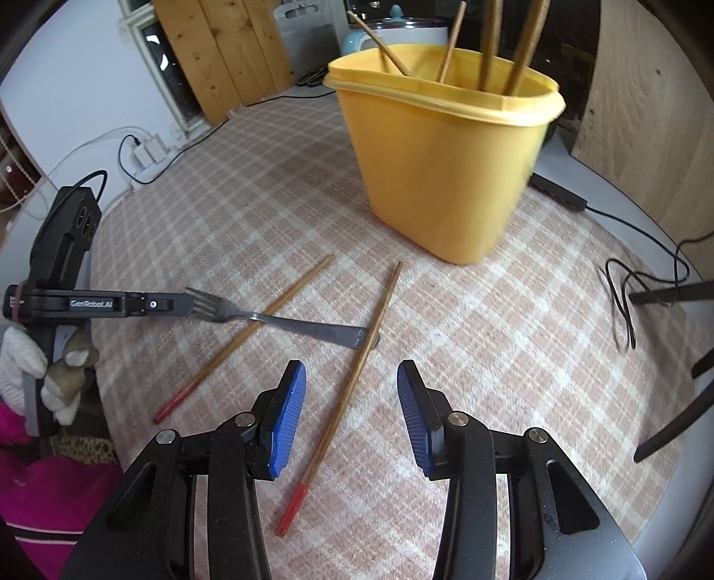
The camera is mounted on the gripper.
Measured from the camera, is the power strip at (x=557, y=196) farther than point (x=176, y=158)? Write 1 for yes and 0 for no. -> 0
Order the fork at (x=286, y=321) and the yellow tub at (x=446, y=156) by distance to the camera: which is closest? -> yellow tub
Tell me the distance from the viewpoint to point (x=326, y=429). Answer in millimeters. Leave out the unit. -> 164
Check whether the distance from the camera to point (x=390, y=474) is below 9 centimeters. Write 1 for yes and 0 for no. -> 0
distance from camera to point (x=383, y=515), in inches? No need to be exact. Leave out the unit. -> 5
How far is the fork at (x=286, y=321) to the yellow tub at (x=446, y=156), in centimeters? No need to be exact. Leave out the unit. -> 16
